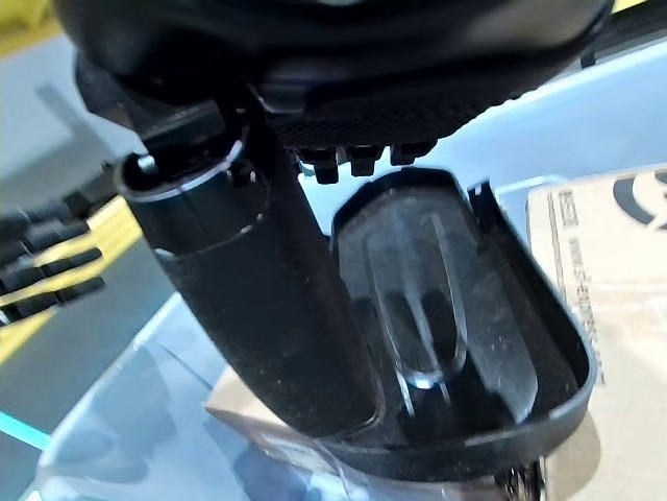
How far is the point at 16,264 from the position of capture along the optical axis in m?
0.246

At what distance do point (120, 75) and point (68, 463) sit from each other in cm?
35.3

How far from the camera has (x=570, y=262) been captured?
0.209m

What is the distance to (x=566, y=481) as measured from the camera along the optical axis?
0.131 metres

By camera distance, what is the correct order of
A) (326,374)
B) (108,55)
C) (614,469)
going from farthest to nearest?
(614,469), (326,374), (108,55)

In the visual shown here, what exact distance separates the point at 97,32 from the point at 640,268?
25.6cm

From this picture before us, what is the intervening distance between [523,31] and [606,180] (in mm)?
269

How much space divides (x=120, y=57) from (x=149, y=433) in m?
0.364

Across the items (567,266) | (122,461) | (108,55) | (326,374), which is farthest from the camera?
(122,461)

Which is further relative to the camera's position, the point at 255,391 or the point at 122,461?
the point at 122,461

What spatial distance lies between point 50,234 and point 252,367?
29.2cm

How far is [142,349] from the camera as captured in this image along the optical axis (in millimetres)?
330

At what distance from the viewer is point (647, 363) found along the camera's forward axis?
5.79 inches

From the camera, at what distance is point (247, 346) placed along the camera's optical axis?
2.73 inches

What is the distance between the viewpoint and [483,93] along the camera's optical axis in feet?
0.185

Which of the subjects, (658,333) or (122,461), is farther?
(122,461)

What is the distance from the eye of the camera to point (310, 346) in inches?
2.84

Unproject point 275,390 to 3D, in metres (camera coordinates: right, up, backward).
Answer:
(-0.014, -0.032, -0.078)

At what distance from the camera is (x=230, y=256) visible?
5.8 centimetres

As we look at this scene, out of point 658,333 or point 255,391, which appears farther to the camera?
point 658,333

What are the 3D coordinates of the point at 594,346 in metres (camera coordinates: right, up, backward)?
(0.137, -0.045, -0.165)

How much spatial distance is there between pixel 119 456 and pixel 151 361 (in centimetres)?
8.6

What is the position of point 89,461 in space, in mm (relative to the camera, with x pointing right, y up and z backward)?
(-213, -177, -275)
